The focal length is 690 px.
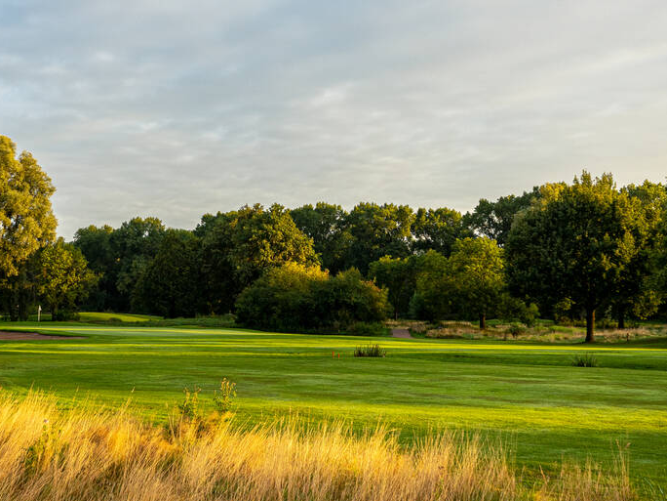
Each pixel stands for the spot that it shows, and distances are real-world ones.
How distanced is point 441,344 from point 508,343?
7.50 meters

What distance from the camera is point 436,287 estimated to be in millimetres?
71957

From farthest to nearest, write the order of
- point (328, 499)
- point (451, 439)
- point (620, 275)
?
point (620, 275)
point (451, 439)
point (328, 499)

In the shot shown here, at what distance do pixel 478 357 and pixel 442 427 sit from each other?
20591mm

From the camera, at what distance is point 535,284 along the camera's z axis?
186 feet

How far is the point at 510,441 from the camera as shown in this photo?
12077 millimetres

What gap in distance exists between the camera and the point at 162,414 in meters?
13.0

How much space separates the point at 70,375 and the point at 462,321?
6591 centimetres

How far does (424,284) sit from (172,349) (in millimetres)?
48033

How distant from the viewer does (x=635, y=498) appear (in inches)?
338

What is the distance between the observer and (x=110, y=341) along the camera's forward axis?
133ft

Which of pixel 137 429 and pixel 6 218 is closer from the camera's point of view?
pixel 137 429

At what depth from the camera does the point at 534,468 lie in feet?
33.6

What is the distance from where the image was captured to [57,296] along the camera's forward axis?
236 feet

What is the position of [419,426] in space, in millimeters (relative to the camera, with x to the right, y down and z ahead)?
(1494, 3181, 13422)

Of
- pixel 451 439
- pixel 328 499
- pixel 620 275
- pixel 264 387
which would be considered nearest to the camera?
pixel 328 499

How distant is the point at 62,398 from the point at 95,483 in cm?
685

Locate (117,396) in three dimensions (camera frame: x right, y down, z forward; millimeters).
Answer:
(-4997, 3361, 15709)

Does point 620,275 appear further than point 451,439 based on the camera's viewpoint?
Yes

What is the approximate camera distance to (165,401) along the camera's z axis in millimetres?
14819

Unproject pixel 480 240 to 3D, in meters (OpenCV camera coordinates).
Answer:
(14.39, -1.15, 73.31)

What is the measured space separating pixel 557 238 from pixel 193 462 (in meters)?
51.0

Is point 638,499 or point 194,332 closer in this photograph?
point 638,499
